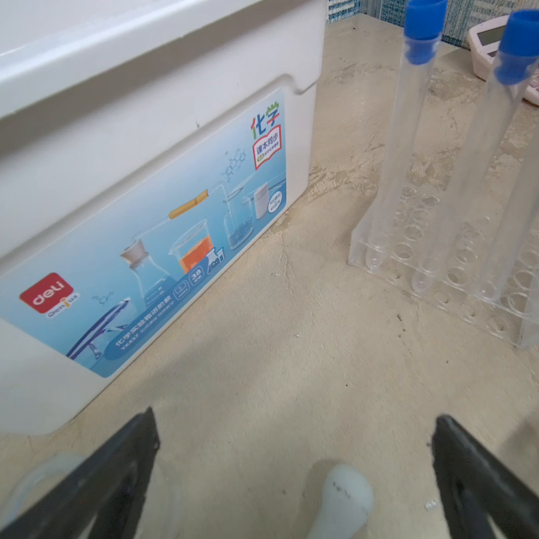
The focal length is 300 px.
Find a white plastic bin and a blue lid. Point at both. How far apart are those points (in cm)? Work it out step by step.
White plastic bin: pixel (78, 124), depth ≈ 10.7 cm
Blue lid: pixel (425, 27), depth ≈ 11.1 cm
Difference in the image plane ≈ 13.0 cm
Depth difference = 11.1 - 10.7 = 0.4 cm
Total distance = √(difference in the image plane² + depth difference²) = √(13.0² + 0.4²) = 13.0 cm
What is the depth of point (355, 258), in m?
0.25
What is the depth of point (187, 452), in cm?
17.9
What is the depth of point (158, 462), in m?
0.18
